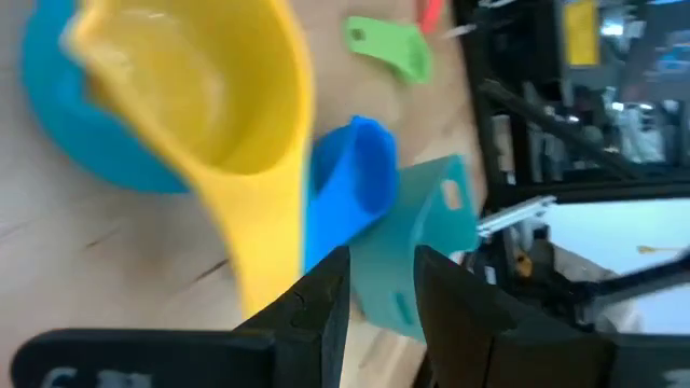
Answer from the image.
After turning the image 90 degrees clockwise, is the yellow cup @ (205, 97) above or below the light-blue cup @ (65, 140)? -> below
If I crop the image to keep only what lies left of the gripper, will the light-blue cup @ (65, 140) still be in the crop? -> yes
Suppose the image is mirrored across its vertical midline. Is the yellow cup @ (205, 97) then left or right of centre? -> right
